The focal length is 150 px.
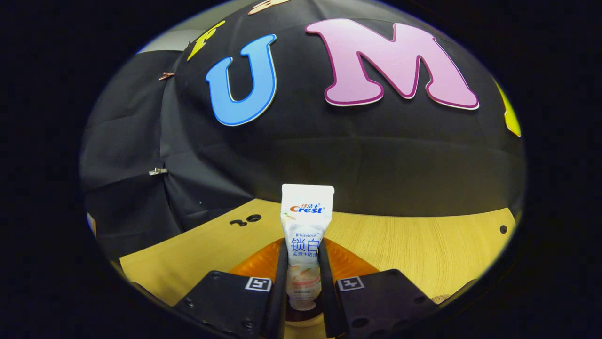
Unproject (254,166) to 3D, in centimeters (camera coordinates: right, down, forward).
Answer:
(-15.9, -2.7, 49.5)

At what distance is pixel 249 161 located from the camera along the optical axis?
1.608 ft

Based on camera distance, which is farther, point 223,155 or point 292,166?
point 223,155

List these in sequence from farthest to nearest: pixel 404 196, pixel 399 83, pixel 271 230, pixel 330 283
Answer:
pixel 271 230 > pixel 404 196 > pixel 399 83 > pixel 330 283

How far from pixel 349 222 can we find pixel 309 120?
307mm

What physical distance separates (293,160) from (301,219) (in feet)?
0.949

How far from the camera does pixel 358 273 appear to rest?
0.073 metres

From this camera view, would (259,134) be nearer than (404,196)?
No

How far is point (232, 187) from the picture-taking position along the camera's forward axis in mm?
606

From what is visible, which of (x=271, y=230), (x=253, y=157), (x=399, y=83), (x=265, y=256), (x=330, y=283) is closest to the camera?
(x=330, y=283)

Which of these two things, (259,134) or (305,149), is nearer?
(305,149)

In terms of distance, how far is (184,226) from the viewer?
0.622m

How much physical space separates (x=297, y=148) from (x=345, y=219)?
0.253 meters

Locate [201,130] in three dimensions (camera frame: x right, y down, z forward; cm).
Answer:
(-42.2, -20.9, 51.8)

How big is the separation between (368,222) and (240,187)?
0.507m

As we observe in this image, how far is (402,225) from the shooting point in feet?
0.986

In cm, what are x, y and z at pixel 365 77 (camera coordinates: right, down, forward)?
(12.2, -20.9, 21.3)

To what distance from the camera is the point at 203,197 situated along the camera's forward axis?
0.624m

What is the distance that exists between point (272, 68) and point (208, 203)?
2.285 ft

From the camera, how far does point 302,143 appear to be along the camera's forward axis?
0.359 meters

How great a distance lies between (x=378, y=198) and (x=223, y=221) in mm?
474

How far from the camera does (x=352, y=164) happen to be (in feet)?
1.077

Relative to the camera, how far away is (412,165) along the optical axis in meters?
0.257
